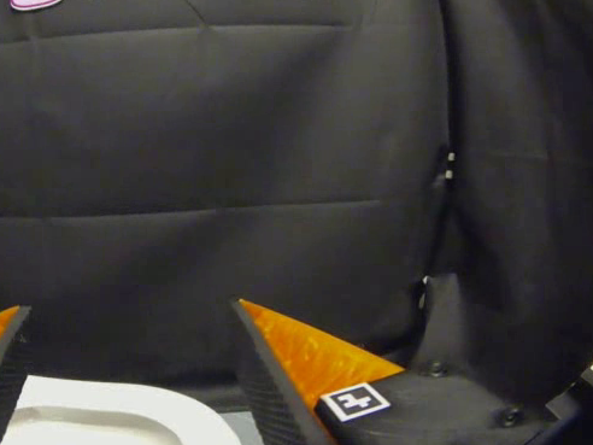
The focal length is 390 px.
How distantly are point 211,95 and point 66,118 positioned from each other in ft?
0.899

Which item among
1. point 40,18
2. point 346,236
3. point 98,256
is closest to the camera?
point 40,18

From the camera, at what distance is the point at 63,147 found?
59.9 centimetres

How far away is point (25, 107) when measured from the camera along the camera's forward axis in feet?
1.796

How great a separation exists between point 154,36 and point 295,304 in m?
0.692

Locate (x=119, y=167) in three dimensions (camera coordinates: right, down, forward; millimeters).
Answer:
(-320, -113, 647)

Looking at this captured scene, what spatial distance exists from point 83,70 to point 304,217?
53.8 cm

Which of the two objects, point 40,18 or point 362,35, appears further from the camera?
point 362,35

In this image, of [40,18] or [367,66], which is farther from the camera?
[367,66]

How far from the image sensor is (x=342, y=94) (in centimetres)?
73.4

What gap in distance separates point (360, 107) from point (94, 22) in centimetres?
55.4

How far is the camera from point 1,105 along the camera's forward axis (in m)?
0.529

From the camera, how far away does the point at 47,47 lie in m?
0.522

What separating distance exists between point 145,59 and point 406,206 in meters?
0.659

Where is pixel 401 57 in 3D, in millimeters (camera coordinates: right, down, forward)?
(261, -373, 754)

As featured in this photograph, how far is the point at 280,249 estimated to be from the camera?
2.628 feet

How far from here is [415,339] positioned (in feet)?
3.438

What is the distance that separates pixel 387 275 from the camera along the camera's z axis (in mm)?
917

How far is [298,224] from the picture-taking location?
0.795 metres

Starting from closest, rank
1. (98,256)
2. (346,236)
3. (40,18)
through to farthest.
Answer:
1. (40,18)
2. (98,256)
3. (346,236)

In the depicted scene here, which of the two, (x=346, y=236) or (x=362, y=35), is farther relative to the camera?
(x=346, y=236)

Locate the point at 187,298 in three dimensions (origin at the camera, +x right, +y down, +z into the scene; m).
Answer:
(-0.213, 0.185, 0.778)

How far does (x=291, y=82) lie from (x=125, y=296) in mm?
586
